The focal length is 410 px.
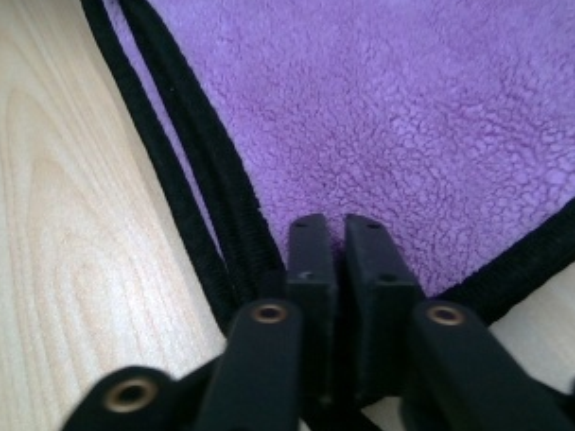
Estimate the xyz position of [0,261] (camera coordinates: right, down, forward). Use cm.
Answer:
(-9.3, 1.5, 13.3)

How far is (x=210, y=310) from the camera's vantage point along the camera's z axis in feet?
0.363

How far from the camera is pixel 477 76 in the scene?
0.425ft

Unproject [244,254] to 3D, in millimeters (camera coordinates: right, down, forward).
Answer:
(-10, 9, 96)

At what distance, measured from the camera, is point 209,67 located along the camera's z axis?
0.486 feet

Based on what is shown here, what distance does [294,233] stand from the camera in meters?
0.091

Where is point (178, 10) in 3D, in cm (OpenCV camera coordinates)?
(-4.5, -8.5, 17.0)

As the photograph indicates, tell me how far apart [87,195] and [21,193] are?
2.5 centimetres

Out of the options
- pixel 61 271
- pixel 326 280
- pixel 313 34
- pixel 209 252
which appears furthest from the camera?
pixel 313 34

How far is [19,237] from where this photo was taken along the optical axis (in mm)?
137

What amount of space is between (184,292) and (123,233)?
31 millimetres

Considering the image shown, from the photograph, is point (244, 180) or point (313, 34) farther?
point (313, 34)

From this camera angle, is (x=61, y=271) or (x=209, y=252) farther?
(x=61, y=271)

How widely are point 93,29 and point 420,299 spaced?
0.581ft

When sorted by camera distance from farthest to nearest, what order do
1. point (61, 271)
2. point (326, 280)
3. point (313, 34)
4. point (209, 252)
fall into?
point (313, 34) > point (61, 271) > point (209, 252) > point (326, 280)

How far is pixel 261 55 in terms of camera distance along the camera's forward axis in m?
0.147

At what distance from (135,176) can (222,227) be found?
58 millimetres

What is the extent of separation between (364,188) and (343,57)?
0.189 ft

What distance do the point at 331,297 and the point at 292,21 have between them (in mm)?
123

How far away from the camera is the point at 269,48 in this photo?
0.149 meters

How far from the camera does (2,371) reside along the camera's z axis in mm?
116

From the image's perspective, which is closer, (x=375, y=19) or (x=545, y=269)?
(x=545, y=269)

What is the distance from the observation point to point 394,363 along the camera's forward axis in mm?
74
